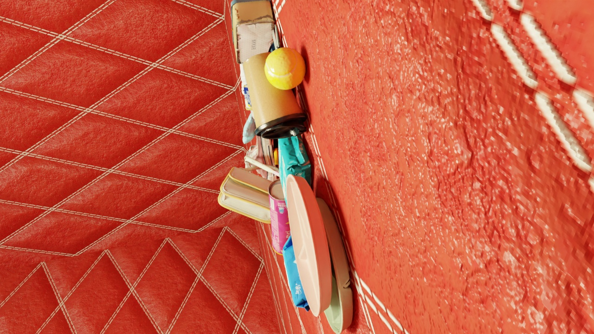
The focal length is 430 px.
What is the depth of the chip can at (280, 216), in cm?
102.3
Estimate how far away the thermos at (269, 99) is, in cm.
73.2
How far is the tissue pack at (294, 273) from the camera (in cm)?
86.0
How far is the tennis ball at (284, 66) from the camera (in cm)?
67.0
